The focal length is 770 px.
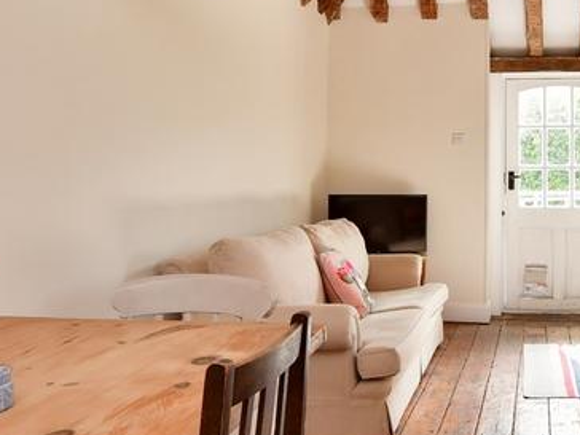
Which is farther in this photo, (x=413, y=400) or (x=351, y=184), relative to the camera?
(x=351, y=184)

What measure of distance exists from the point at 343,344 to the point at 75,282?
1.08 metres

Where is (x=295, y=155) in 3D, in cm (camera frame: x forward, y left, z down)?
(565, -7, -46)

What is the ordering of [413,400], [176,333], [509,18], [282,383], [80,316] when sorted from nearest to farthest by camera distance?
[282,383]
[176,333]
[80,316]
[413,400]
[509,18]

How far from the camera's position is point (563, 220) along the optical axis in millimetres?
6134

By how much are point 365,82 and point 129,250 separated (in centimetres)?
319

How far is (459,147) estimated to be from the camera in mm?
5941

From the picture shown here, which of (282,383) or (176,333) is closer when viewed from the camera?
(282,383)

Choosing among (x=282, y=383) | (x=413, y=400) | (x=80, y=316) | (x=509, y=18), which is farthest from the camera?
(x=509, y=18)

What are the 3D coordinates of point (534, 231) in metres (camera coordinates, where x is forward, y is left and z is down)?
(6.22, -2.06, 0.13)

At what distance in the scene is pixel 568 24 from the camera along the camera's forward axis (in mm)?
5850

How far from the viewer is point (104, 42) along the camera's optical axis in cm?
334

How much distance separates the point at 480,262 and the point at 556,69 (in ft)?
5.68

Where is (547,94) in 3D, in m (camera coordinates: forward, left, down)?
(6.12, -2.16, -1.03)

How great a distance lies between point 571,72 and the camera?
5.98m

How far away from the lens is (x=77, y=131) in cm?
319

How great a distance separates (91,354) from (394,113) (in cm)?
458

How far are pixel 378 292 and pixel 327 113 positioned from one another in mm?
1704

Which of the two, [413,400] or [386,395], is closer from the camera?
[386,395]

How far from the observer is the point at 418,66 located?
6.02 m

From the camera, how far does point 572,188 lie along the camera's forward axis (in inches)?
240

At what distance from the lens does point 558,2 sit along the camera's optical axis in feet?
18.6

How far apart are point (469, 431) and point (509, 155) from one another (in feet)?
10.7
